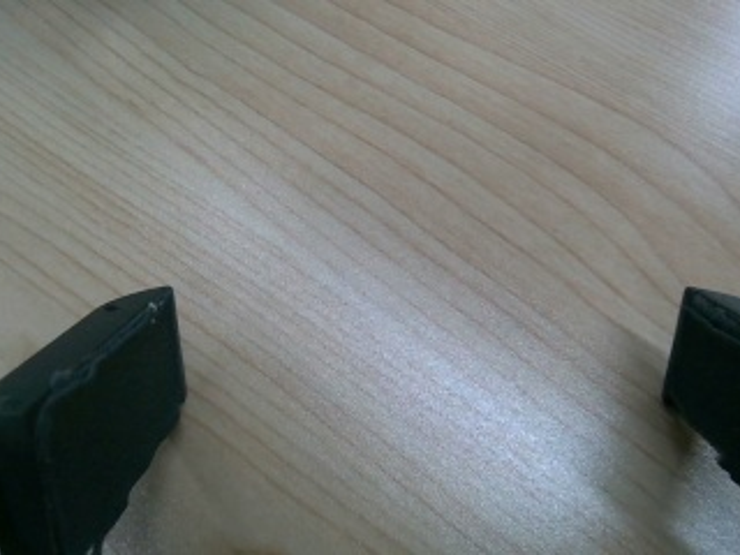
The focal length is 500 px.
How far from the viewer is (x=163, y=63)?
140mm

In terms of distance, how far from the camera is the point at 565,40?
5.56 inches

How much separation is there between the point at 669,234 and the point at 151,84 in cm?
13.6

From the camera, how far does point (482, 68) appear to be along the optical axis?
0.448 ft

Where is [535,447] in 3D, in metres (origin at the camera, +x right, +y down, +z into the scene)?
(0.031, 0.032, 0.092)

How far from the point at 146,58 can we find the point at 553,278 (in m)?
0.124

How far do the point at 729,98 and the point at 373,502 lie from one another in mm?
135

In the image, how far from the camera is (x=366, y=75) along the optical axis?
13.6 cm

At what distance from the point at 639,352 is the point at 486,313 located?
0.102ft

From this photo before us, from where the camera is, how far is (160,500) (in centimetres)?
9.0

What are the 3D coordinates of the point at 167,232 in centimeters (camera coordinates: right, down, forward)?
(-4.6, -1.0, 11.5)

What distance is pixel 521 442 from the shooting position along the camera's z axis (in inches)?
3.66

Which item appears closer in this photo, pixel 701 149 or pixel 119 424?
pixel 119 424

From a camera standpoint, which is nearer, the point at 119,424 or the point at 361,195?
the point at 119,424

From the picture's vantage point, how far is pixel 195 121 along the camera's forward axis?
0.427 feet

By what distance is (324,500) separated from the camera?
0.089m

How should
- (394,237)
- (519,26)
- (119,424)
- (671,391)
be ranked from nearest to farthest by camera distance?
(119,424)
(671,391)
(394,237)
(519,26)

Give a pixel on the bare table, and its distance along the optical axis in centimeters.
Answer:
(410,174), 12.1 centimeters
